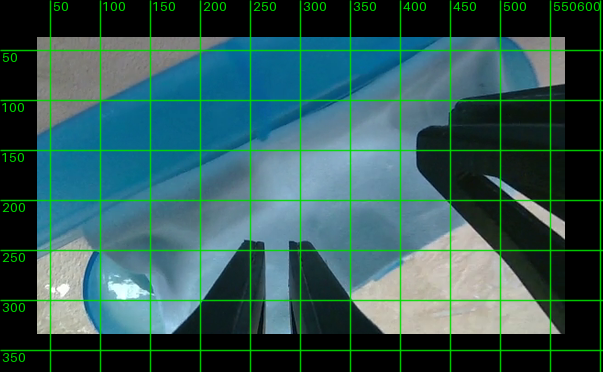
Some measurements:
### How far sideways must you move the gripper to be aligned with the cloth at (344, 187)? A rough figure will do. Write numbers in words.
Right: twenty-three millimetres

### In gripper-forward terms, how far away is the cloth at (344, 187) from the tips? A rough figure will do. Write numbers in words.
Thirty-one millimetres

